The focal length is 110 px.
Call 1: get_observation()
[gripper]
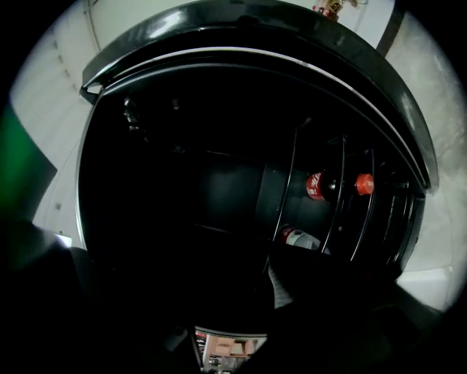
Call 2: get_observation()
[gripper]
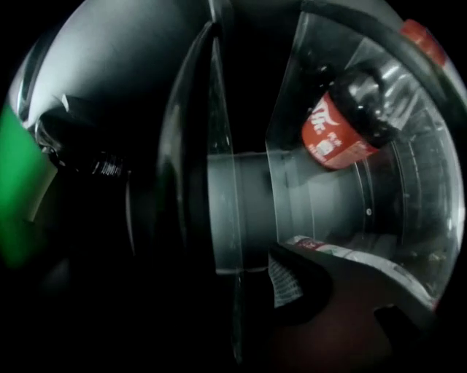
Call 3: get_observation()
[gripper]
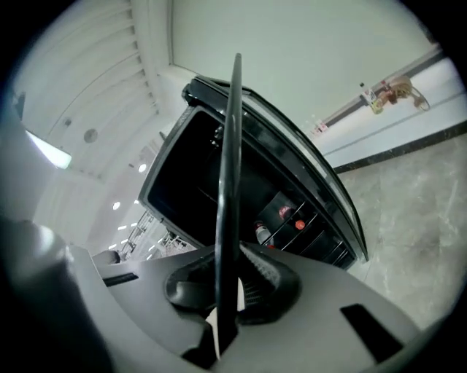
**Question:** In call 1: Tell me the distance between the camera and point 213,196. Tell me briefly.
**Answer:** The camera sees point 213,196 at a depth of 0.393 m.

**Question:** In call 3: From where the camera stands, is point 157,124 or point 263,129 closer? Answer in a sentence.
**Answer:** Point 157,124 and point 263,129 differ in depth, and the closer of them is point 263,129.

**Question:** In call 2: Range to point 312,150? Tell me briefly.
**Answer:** Point 312,150 sits 0.090 m from the camera.

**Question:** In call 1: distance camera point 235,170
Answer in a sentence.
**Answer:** From the look of it, point 235,170 is 0.397 m from the camera.

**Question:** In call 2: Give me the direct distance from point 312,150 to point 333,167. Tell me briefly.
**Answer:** Going straight from point 312,150 to point 333,167 covers 0.027 m.

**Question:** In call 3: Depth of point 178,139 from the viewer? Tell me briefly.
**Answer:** Along the camera's viewing axis, point 178,139 is 0.252 m out.

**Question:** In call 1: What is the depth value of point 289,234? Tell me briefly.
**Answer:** Point 289,234 sits 0.250 m from the camera.

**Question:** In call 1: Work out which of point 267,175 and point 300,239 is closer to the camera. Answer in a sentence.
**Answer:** Measured from the camera, the closer of point 267,175 and point 300,239 is point 300,239.

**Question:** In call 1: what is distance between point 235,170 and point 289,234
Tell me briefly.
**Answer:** The distance from point 235,170 to point 289,234 is 0.269 m.

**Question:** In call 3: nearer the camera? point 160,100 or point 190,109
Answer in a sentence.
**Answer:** Comparing how far point 160,100 and point 190,109 are from the camera, the nearer is point 190,109.

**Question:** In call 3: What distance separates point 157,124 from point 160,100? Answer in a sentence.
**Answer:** The segment joining point 157,124 and point 160,100 has a length of 0.597 m.

